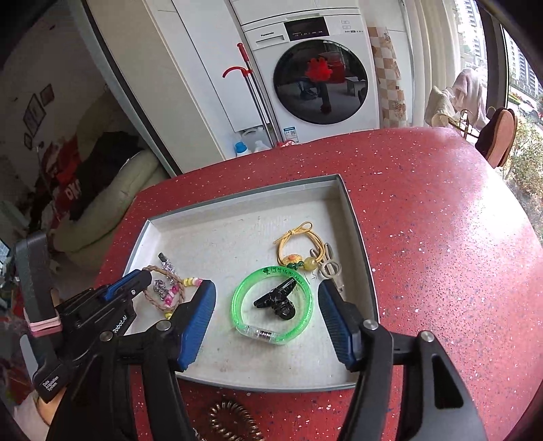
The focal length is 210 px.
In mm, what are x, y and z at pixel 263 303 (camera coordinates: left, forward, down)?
(3, 181, 64)

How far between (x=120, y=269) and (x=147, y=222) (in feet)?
0.369

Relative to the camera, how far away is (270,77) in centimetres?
83.6

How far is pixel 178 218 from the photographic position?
29.1 centimetres

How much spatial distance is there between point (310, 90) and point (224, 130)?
499 mm

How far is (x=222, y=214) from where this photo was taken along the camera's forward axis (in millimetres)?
280

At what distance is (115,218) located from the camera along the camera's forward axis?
2.598 ft

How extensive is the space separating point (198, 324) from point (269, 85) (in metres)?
1.111

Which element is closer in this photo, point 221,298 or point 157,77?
point 221,298

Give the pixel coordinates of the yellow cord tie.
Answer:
[299, 248]

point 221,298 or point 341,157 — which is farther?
point 341,157

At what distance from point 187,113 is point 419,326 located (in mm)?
988

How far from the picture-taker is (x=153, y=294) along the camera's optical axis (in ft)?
0.791

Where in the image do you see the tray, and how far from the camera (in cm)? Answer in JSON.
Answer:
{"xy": [249, 237], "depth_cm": 24.9}

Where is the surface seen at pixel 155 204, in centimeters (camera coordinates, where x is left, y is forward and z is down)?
(23.2, 39.4, -5.7)

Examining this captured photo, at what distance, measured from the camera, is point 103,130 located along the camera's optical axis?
0.962 metres

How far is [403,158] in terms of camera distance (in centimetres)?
25.5

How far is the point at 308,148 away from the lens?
341 mm

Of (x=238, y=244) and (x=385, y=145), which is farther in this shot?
(x=385, y=145)
